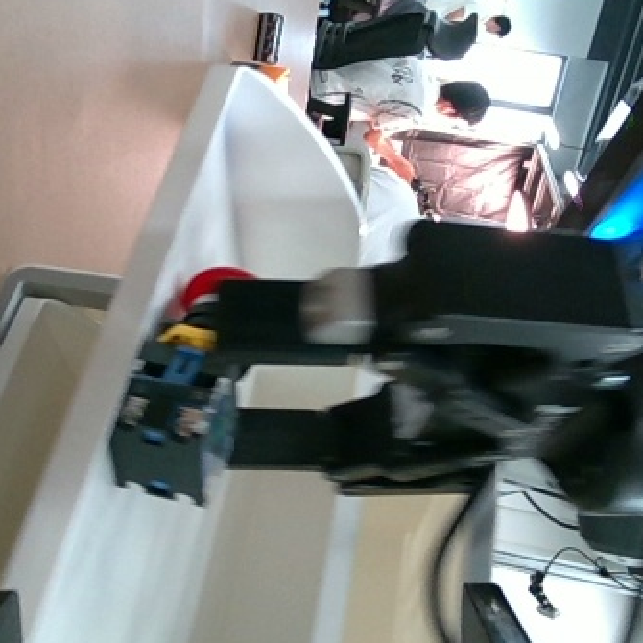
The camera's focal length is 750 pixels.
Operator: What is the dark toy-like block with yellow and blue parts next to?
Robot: It is next to the black fingers of the gripper, by the white bin.
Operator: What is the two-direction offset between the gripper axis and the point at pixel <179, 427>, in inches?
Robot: Left by 1 inch; up by 1 inch
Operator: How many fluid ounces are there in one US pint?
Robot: 16 US fluid ounces
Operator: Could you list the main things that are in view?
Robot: In view are a black gripper, a white bin, a dark block-like object with blue and yellow parts, a round red item, a dark cylindrical container, a pale wood-toned surface, cables and people in the background.
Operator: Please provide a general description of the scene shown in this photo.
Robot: The photo shows an indoor workspace viewed sideways, with a blurred black robotic gripper in front of a white bin. Several coloured items are near the gripper, and people are visible in a bright room in the background.
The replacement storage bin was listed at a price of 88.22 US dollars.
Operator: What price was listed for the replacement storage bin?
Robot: The replacement storage bin was listed at 88.22 US dollars.
